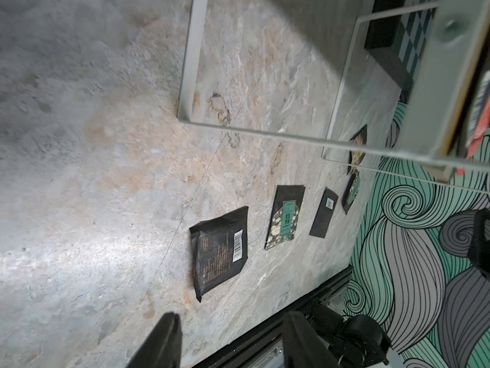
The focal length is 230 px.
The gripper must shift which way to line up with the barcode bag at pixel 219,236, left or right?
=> The answer is left.
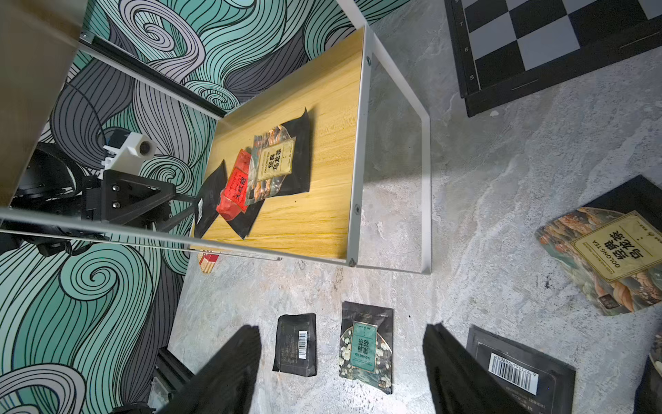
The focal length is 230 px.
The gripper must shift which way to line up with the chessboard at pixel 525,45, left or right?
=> The answer is right.
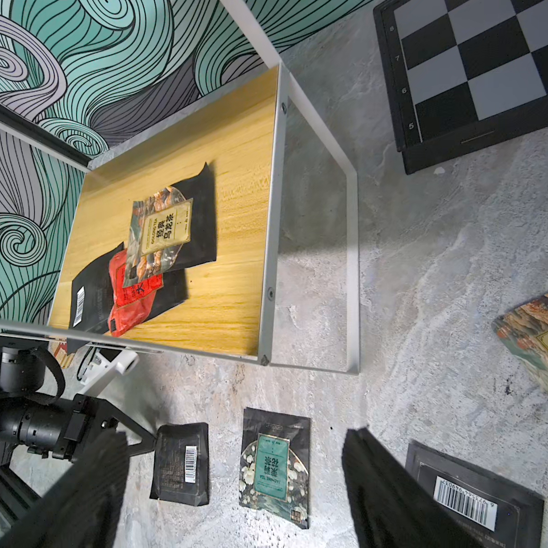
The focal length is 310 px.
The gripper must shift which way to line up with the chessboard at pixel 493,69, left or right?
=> The answer is right.
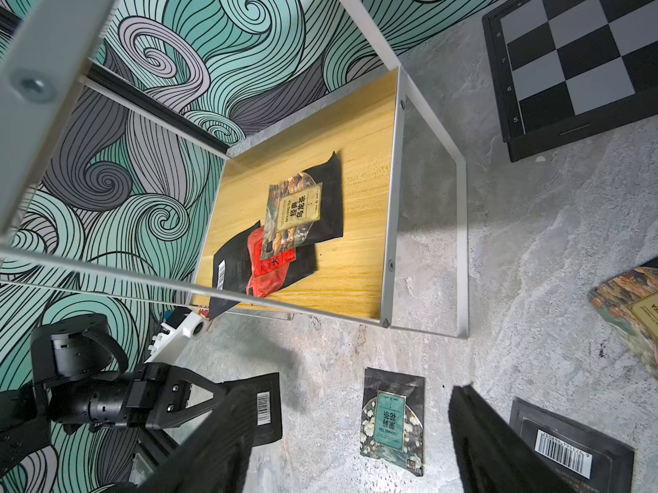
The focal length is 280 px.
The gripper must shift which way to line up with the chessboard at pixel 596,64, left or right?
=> The answer is right.
